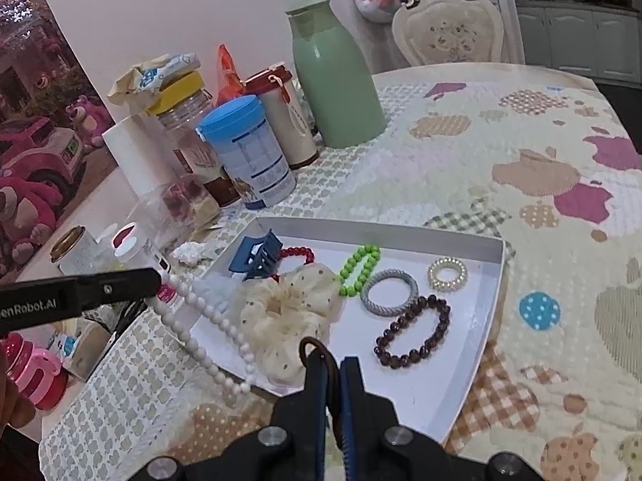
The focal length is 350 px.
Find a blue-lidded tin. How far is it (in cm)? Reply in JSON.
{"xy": [237, 129], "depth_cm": 47.7}
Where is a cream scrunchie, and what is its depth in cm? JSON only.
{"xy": [291, 309], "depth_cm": 34.6}
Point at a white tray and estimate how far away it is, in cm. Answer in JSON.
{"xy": [426, 392], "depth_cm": 26.8}
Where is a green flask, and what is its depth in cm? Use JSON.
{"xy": [333, 75], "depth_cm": 53.6}
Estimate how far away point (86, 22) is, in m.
0.422
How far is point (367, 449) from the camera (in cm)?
7.2
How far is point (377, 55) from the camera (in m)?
1.367
